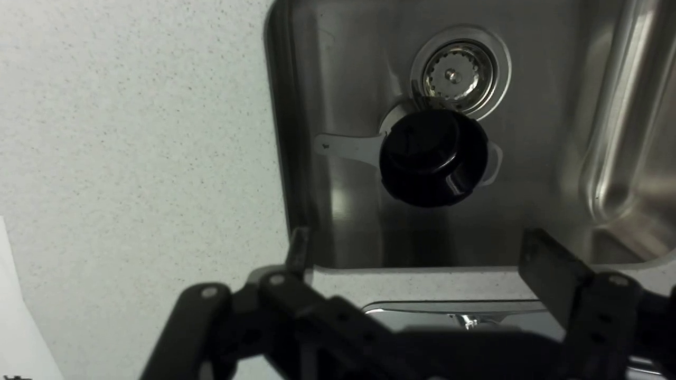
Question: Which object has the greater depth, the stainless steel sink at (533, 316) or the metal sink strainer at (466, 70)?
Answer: The metal sink strainer is further.

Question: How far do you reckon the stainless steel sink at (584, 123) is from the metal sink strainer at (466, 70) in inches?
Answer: Close to 6.1 inches.

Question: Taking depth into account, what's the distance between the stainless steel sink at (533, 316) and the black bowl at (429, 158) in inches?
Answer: My estimate is 8.3 inches.

